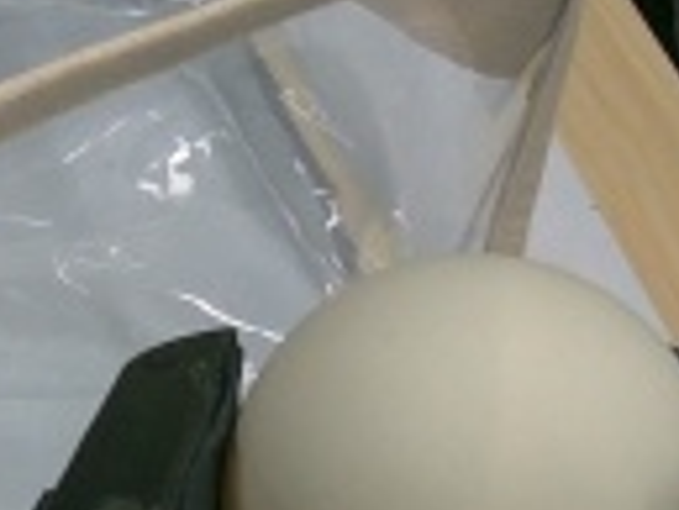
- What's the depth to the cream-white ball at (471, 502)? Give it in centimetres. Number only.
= 7.7
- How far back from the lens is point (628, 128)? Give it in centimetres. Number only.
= 49.8
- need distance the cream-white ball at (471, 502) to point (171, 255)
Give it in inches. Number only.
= 12.3
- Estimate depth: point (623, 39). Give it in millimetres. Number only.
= 530
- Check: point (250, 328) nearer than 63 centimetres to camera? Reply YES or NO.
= YES
